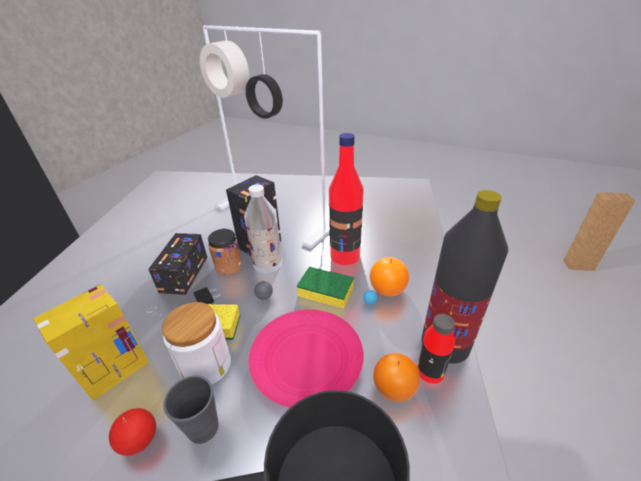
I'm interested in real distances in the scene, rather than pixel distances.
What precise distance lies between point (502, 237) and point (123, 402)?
64.0 cm

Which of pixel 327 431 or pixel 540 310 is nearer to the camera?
pixel 327 431

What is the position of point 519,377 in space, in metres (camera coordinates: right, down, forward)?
(0.913, 0.630, 1.593)

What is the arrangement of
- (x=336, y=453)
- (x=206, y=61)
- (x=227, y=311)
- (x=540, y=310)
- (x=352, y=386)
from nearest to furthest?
1. (x=336, y=453)
2. (x=352, y=386)
3. (x=227, y=311)
4. (x=206, y=61)
5. (x=540, y=310)

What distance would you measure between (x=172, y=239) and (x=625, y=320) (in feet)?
7.383

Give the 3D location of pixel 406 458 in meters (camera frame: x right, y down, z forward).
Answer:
(0.100, 0.255, 0.405)

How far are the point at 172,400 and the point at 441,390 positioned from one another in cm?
41.8

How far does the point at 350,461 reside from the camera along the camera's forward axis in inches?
19.17

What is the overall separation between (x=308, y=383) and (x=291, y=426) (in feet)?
0.364

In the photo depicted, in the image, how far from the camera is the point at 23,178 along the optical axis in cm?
196.0

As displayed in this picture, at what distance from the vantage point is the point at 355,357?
60.4cm

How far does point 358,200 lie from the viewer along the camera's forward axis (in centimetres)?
73.3

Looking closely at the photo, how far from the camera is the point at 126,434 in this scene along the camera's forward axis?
0.478 meters

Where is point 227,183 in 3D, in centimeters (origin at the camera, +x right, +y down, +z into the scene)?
(-32.0, -19.6, 118.9)

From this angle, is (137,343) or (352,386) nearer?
(352,386)

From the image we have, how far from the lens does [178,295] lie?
76.4 centimetres

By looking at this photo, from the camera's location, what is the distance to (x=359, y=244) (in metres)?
0.813

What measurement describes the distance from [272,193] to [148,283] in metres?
0.352

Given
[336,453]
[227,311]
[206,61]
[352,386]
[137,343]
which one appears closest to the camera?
[336,453]

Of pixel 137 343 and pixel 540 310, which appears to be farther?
pixel 540 310

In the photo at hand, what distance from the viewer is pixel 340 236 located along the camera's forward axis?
78.1 cm

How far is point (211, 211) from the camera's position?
1.045 metres

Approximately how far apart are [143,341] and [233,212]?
32.8 cm
